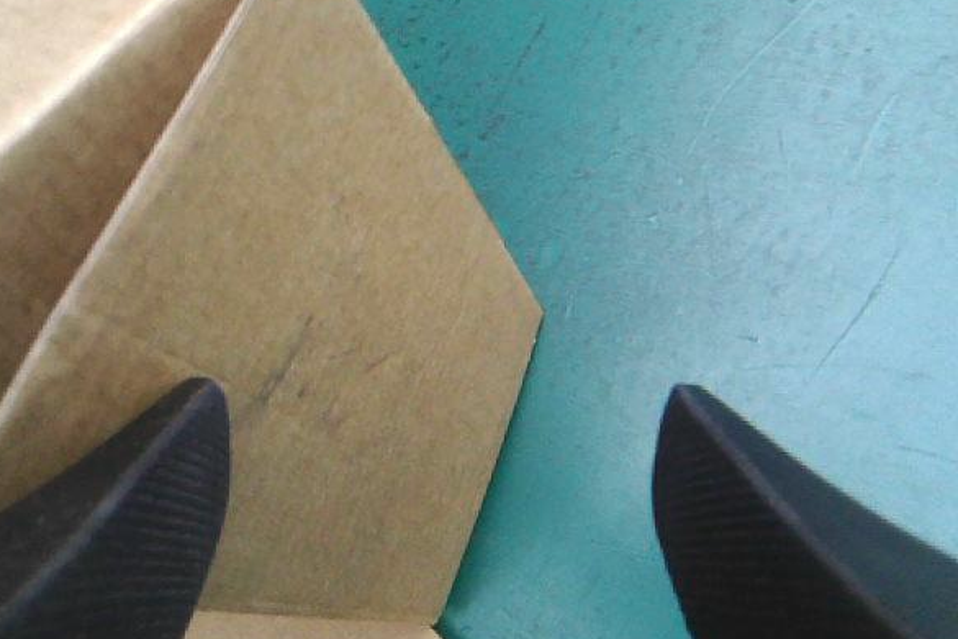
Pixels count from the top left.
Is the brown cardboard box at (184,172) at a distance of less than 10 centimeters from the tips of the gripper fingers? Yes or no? yes
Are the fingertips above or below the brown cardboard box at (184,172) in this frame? below
